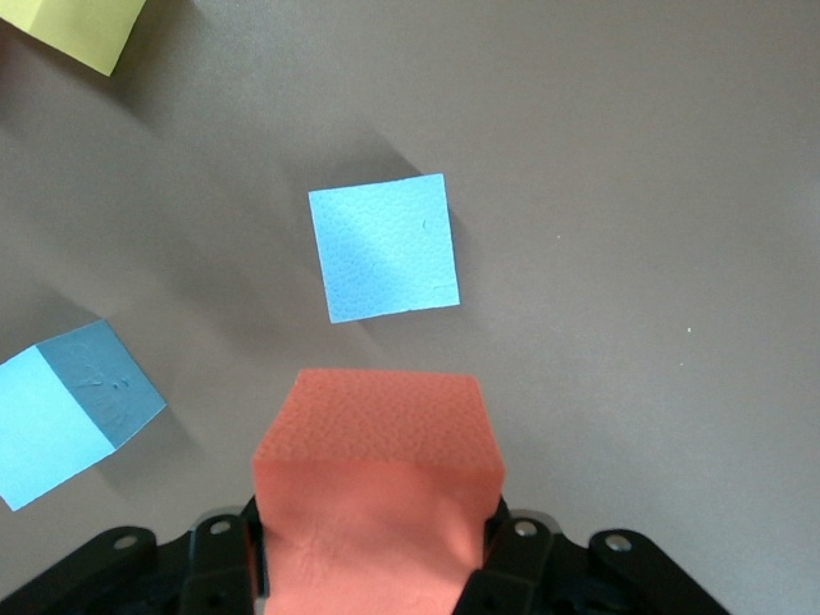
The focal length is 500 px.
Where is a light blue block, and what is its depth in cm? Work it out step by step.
Position in the image: (385, 249)
Endpoints: (319, 258), (453, 238)
Size in pixels = √((453 - 319)² + (258 - 238)²) = 135 px
Real size ≈ 6.0 cm
Depth = focal length × real size / size in pixels = 500 × 6.0 / 135 = 22.2 cm
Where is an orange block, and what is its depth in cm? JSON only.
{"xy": [376, 475], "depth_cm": 11.5}
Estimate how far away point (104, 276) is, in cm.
27.5
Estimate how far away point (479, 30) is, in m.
0.261
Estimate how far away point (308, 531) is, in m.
0.118
